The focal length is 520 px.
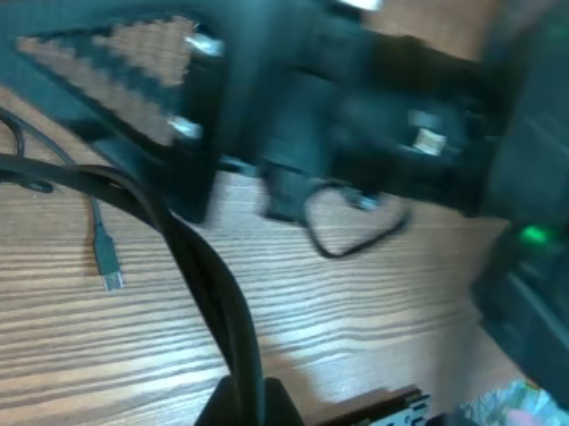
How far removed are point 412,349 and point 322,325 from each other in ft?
0.585

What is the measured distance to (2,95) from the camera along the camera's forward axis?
297 mm

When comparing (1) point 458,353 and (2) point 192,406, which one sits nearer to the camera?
(2) point 192,406

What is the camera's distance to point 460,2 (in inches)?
21.53

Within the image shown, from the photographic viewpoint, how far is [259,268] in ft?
1.501

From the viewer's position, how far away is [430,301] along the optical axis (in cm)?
64.5

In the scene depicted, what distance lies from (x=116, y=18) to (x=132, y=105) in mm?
22

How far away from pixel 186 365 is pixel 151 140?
13.06 inches

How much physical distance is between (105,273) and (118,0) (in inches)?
10.58

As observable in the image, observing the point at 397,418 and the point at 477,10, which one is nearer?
the point at 477,10

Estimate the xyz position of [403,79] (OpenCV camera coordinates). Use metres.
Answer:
(0.036, -0.041, 0.162)

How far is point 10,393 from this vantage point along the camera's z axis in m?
0.340

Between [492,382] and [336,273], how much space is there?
17.57 inches

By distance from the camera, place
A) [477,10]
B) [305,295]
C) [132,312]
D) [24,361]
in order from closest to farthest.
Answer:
[24,361], [132,312], [305,295], [477,10]

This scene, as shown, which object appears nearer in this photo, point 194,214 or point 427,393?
point 194,214

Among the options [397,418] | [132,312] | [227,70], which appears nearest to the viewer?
[227,70]

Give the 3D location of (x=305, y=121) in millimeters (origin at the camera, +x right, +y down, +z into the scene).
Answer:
(6, -26, 146)

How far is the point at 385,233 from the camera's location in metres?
0.559

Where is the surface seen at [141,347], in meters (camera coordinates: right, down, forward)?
(-0.113, 0.107, 0.399)

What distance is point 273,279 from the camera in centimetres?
47.2

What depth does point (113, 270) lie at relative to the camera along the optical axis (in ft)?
1.195

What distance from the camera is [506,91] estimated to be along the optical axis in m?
0.161

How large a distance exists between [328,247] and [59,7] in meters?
0.404
